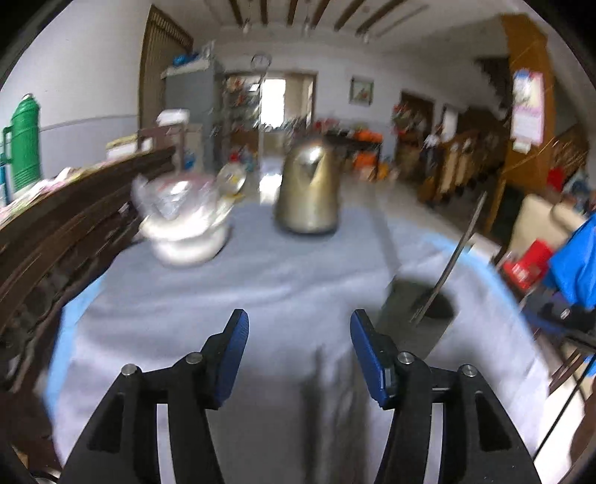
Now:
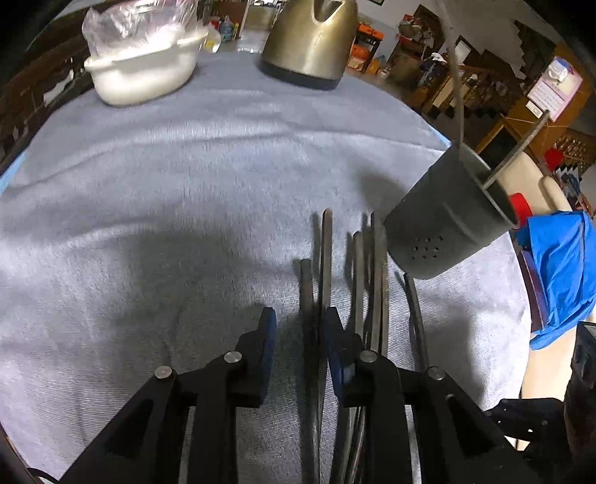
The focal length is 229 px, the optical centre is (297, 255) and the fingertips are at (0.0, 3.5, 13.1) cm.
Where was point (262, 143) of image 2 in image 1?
[279, 303]
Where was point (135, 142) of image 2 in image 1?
[190, 301]
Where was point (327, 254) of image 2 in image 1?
[320, 374]
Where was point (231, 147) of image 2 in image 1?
[258, 311]
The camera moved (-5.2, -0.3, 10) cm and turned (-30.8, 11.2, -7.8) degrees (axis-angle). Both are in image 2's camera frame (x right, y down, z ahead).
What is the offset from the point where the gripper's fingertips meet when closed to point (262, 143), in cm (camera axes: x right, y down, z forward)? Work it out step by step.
In image 1: (279, 303)
Lens distortion: too large to triangulate
Depth by eye ≈ 20.1 cm
Right of the camera ≈ -3.4 cm
Down from the camera ≈ -10.9 cm
From the fingertips = (right, down, depth) - fingertips = (-3.4, -10.9, 20.1) - (0.0, 3.5, 13.1) = (-3.4, -14.4, 7.0) cm
Is that point where the fingertips would close? no
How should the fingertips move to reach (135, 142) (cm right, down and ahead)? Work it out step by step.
In image 1: (190, 301)
Lens distortion: too large to triangulate
Depth by eye ≈ 16.2 cm
Right of the camera ≈ -16.0 cm
Down from the camera ≈ -11.2 cm
From the fingertips = (right, down, depth) - fingertips = (-16.0, -11.2, 16.2) - (0.0, 3.5, 13.1) = (-16.0, -14.7, 3.1) cm
Is that point where the fingertips would close? no
